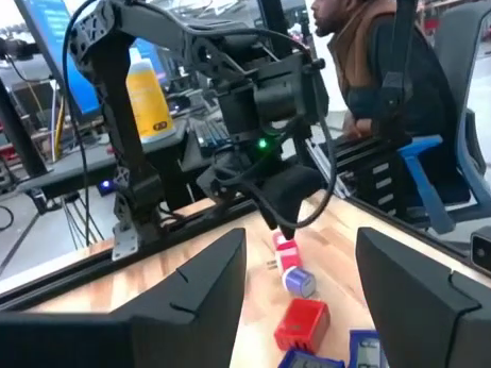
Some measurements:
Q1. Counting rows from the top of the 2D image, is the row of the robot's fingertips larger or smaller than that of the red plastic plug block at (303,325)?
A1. smaller

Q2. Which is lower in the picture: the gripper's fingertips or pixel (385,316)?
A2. pixel (385,316)

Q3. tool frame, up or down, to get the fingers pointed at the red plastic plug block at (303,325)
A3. down

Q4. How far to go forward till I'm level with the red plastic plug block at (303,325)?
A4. ~20 cm

